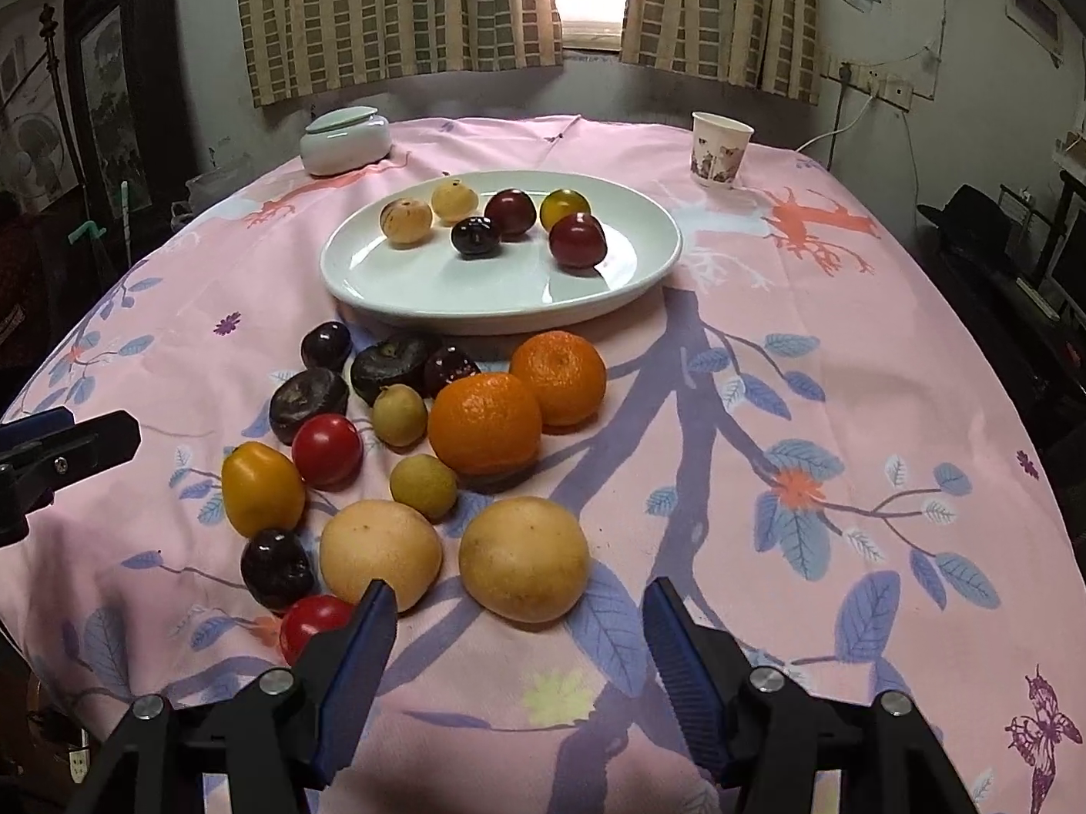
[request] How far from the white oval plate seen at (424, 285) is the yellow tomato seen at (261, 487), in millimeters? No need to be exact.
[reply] 191 millimeters
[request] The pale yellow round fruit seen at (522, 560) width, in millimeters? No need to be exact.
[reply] 44 millimeters
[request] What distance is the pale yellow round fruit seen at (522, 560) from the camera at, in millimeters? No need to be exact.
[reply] 150 millimeters
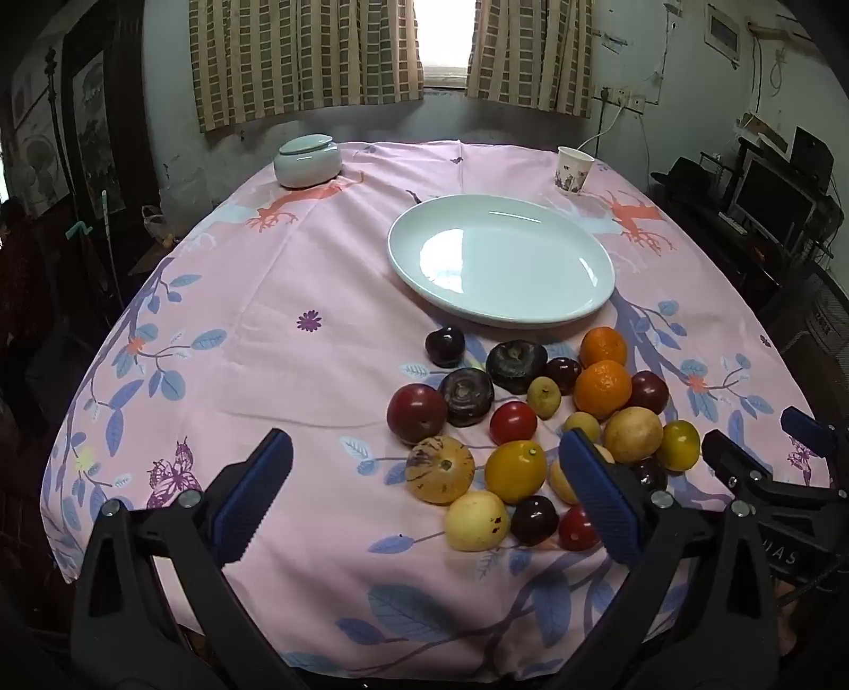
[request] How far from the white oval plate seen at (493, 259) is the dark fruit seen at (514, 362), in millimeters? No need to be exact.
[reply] 162 millimeters
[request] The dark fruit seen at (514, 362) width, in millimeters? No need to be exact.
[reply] 43 millimeters
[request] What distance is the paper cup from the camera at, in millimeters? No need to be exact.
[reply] 483 millimeters
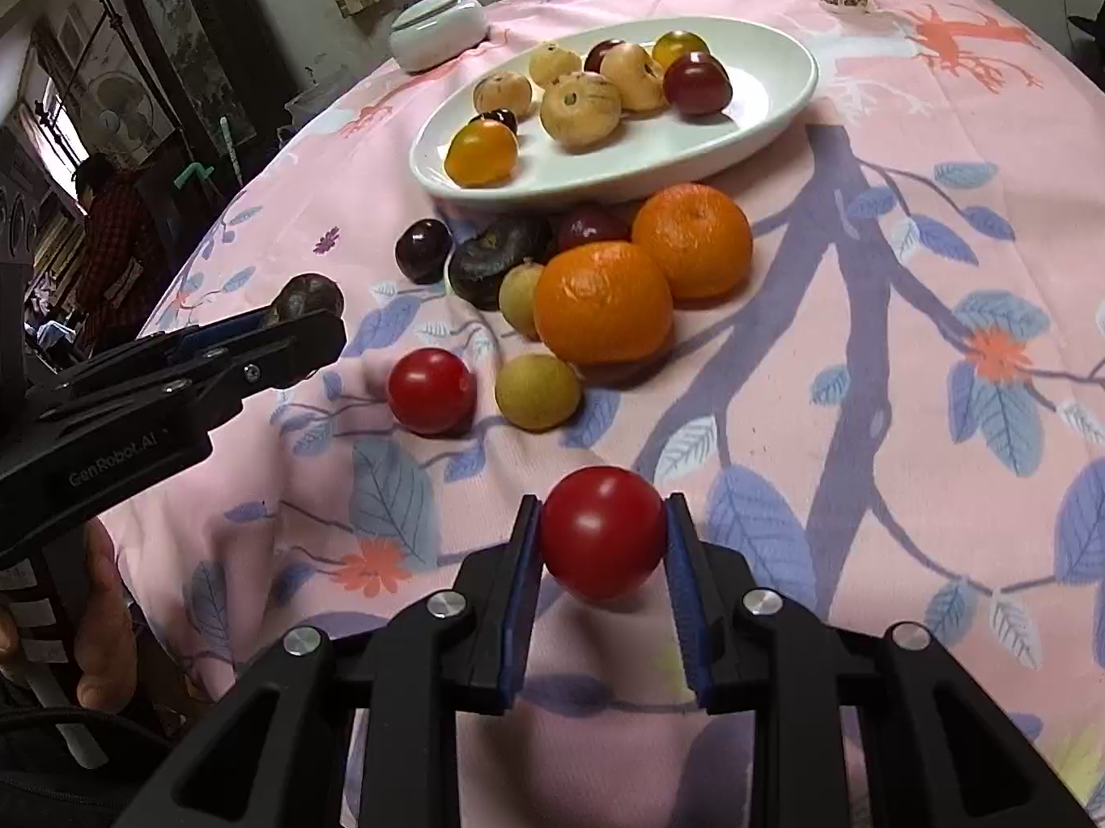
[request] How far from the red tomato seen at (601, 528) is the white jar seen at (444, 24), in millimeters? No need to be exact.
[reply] 654 millimeters
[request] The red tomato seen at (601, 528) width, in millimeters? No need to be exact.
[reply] 29 millimeters
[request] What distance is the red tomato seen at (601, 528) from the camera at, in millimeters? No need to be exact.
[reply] 102 millimeters
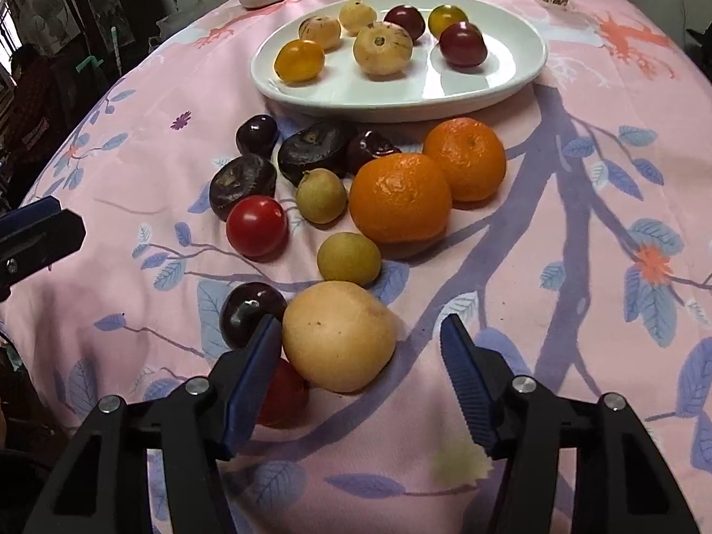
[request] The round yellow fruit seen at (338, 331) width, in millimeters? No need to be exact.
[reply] 43 millimeters
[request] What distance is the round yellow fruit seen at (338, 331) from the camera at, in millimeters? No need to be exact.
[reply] 113 millimeters
